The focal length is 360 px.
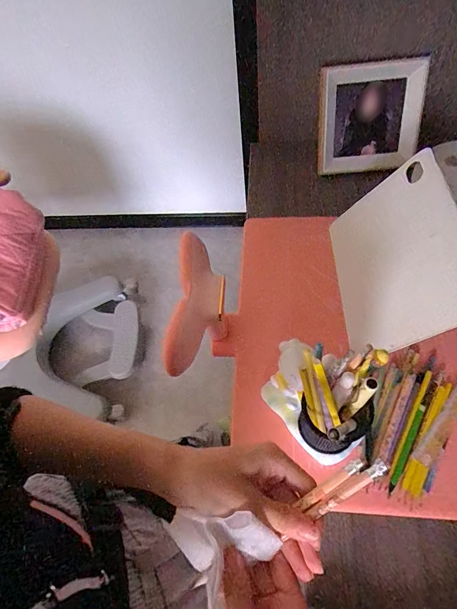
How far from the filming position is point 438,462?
43.6cm

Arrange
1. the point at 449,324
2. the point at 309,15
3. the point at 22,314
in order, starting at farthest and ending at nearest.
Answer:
the point at 22,314
the point at 309,15
the point at 449,324

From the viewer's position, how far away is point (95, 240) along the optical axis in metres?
1.63

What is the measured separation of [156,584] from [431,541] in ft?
1.01

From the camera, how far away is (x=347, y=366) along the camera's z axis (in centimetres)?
37.3

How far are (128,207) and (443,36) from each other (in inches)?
53.94

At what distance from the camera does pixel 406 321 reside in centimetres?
46.0

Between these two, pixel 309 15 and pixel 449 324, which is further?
pixel 309 15

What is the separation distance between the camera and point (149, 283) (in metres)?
1.48

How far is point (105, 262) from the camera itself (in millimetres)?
1586

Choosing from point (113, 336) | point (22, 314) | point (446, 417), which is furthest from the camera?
point (113, 336)

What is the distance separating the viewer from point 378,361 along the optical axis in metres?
0.34

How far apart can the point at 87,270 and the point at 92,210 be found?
0.35 metres

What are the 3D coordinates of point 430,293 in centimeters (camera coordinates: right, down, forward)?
(25.1, -1.4, 44.7)

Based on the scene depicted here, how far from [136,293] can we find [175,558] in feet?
3.94

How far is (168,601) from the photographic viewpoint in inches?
12.29

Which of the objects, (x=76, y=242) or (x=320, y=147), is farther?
(x=76, y=242)

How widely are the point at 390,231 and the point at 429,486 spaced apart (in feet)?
1.12

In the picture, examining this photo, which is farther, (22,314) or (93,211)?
(93,211)

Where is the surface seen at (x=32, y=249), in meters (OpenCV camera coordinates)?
(-0.488, -0.137, 0.900)

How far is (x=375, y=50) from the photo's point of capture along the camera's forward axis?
2.007 feet

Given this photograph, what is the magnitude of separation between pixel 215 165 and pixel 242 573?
4.750ft

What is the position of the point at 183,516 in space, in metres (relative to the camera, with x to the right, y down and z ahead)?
(-0.033, 0.157, 0.267)
